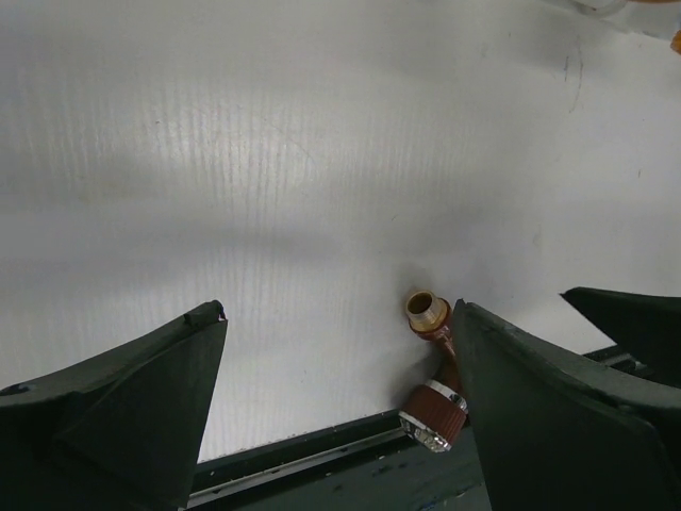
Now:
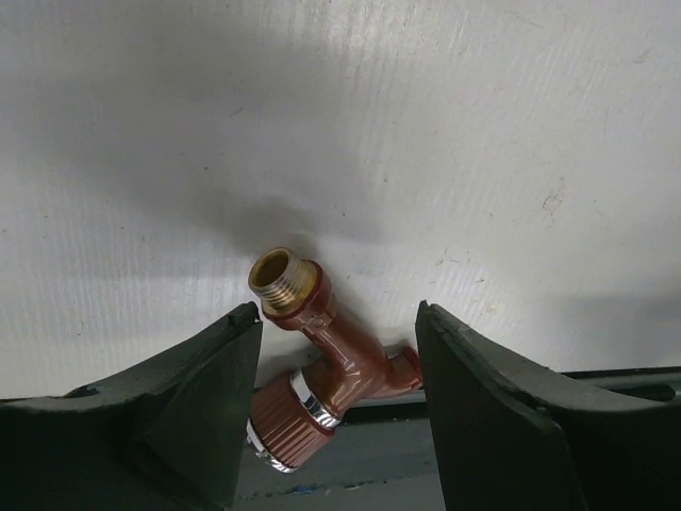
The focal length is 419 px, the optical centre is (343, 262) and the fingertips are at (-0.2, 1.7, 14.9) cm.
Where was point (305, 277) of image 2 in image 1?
[441, 307]
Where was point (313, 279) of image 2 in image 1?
[445, 308]
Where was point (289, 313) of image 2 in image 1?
[433, 329]
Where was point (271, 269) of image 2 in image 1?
[419, 303]
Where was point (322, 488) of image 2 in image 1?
[440, 500]
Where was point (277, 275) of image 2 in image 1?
[426, 306]
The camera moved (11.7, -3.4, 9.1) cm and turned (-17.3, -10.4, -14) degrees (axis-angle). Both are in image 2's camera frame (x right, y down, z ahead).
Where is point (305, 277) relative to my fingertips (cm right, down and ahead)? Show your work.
In image 1: (441, 307)
Lens distortion: small
Without the rotation = (441, 307) rotated by (17.3, 10.4, 14) degrees = (527, 213)
Shift in x = 527 − 305 = 222 px
Pixels from centre = 527 − 343 = 184 px
Depth = (focal length × move right − pixels from centre × move ahead) ÷ shift = (419 × 11.7 − 184 × 9.1) ÷ 222 = (4902.3 − 1674.4) ÷ 222 = 3227.9 ÷ 222 = 14.5 cm
Right of the camera = (x − centre x) × depth ÷ focal length = (305 − 343) × 14.5 ÷ 419 = -1.3 cm
Down from the camera = (y − centre y) × depth ÷ focal length = (277 − 262) × 14.5 ÷ 419 = 0.5 cm
Offset = (right, down, depth) − fingertips = (-1.3, 0.5, 14.5) − (-0.2, 1.7, 14.9) = (-1.1, -1.2, -0.4) cm
Between the fingers? maybe
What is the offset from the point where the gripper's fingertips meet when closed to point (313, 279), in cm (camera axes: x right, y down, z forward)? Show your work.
In image 1: (445, 308)
Lens distortion: small
Without the rotation = (445, 308) rotated by (17.3, 10.4, 14) degrees = (531, 215)
Shift in x = 531 − 313 = 218 px
Pixels from centre = 531 − 343 = 188 px
Depth = (focal length × move right − pixels from centre × move ahead) ÷ shift = (419 × 11.7 − 188 × 9.1) ÷ 218 = (4902.3 − 1710.8) ÷ 218 = 3191.5 ÷ 218 = 14.6 cm
Right of the camera = (x − centre x) × depth ÷ focal length = (313 − 343) × 14.6 ÷ 419 = -1.0 cm
Down from the camera = (y − centre y) × depth ÷ focal length = (279 − 262) × 14.6 ÷ 419 = 0.6 cm
Offset = (right, down, depth) − fingertips = (-1.0, 0.6, 14.6) − (-0.2, 1.7, 14.9) = (-0.8, -1.1, -0.3) cm
Between the fingers? maybe
